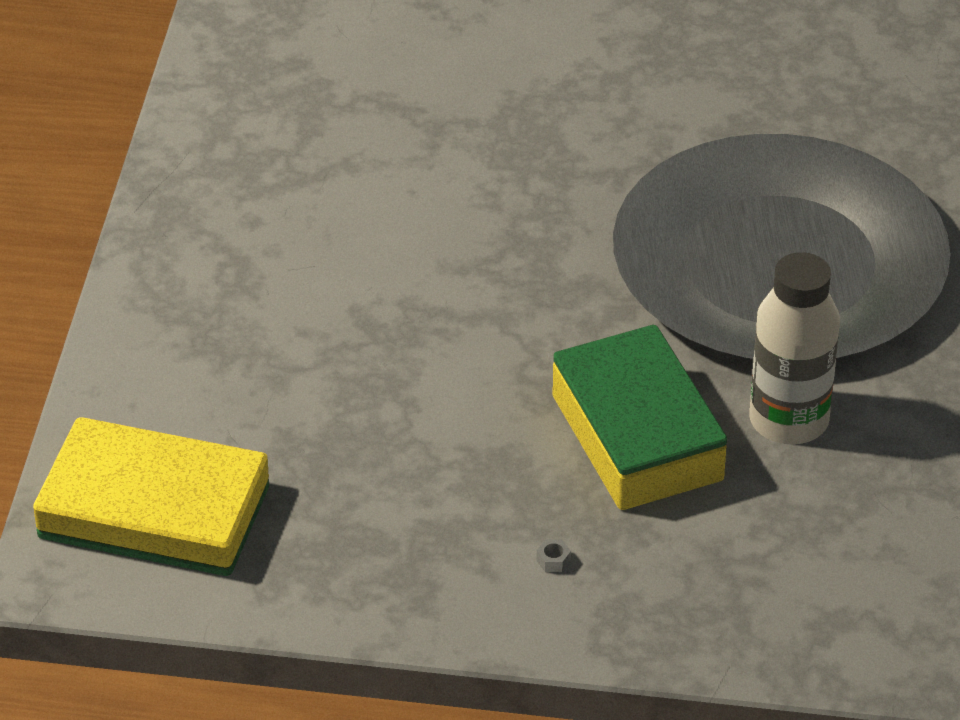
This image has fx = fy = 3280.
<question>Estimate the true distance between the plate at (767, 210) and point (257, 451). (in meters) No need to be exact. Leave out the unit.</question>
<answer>0.4</answer>
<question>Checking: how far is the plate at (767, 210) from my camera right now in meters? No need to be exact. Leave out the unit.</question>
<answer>2.0</answer>
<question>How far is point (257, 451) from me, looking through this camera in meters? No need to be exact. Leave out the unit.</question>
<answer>1.8</answer>
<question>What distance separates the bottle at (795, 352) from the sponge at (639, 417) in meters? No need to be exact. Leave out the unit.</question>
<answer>0.1</answer>
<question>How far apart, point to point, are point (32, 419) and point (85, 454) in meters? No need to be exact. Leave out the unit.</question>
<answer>1.0</answer>
